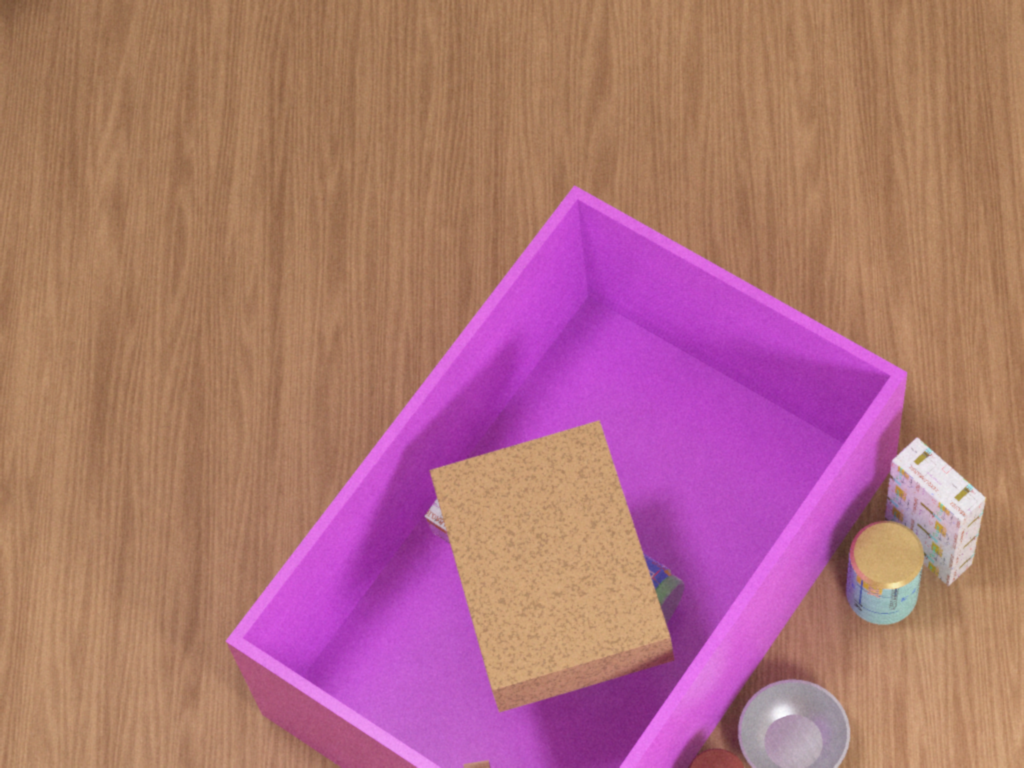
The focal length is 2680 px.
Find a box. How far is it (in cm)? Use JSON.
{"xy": [935, 509], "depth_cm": 266.8}
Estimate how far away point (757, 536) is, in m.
2.830
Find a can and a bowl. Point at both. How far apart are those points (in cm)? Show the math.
Can: pixel (884, 572), depth ≈ 268.8 cm
Bowl: pixel (794, 727), depth ≈ 273.5 cm
Gap in the image plane ≈ 18.3 cm
Depth gap = 273.5 - 268.8 = 4.7 cm
Total distance = sqrt(gap in the image plane^2 + depth gap^2) = sqrt(18.3^2 + 4.7^2) = 18.9 cm
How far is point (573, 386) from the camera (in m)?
2.923
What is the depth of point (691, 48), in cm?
310.4
